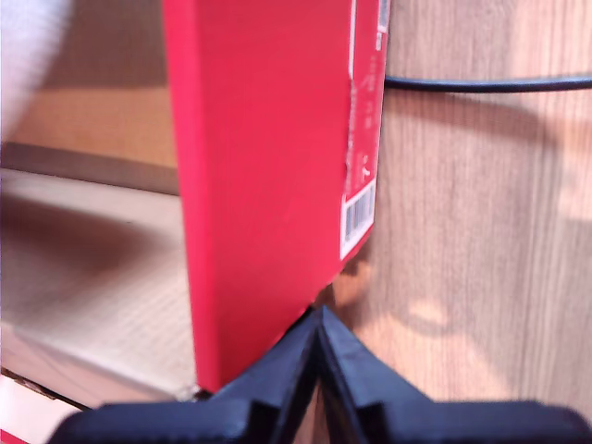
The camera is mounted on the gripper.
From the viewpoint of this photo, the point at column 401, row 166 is 6.9 inches away.
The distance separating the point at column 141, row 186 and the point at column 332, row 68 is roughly 6.2 inches.
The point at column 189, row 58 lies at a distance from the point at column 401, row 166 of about 4.8 inches.
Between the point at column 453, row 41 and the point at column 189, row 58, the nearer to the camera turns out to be the point at column 189, row 58.
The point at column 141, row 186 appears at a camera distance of 9.3 inches.
